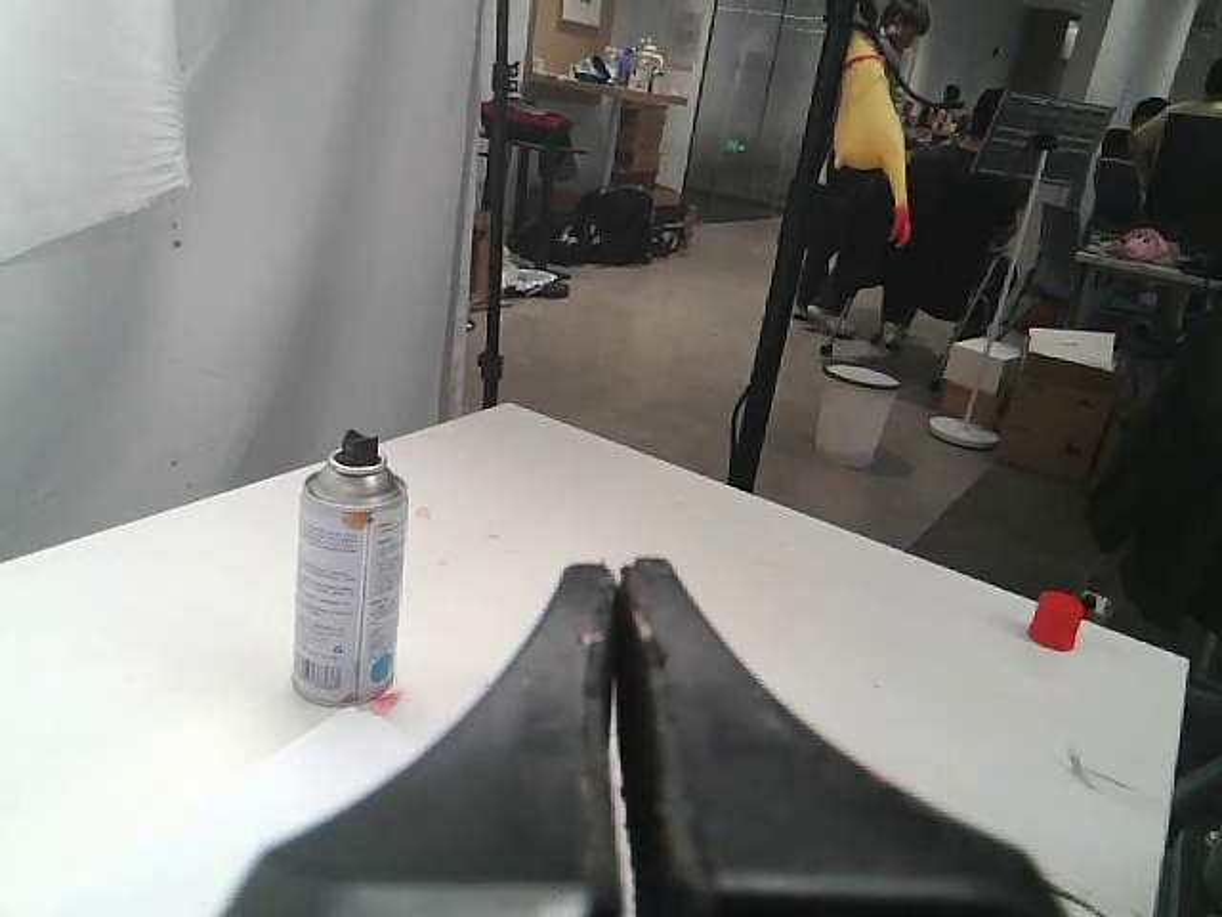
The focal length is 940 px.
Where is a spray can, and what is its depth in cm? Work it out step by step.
Location: (354, 501)
Edge pixels: (342, 704), (358, 433)
Span in pixels = √((358 − 342)² + (704 − 433)²) = 271 px
True span ≈ 16.3 cm
Distance from the camera = focal length × true span / span in pixels = 940 × 16.3 / 271 = 56.5 cm
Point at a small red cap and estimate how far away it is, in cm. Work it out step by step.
Location: (1054, 629)
Edge pixels: (1048, 648), (1068, 594)
Span in pixels = √((1068 − 1048)² + (648 − 594)²) = 58 px
True span ≈ 4.6 cm
Distance from the camera = focal length × true span / span in pixels = 940 × 4.6 / 58 = 74.6 cm
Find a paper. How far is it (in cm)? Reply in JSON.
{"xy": [188, 874], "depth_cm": 43.3}
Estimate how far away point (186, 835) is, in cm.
45.2
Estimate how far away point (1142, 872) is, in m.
0.533
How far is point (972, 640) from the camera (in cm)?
75.6
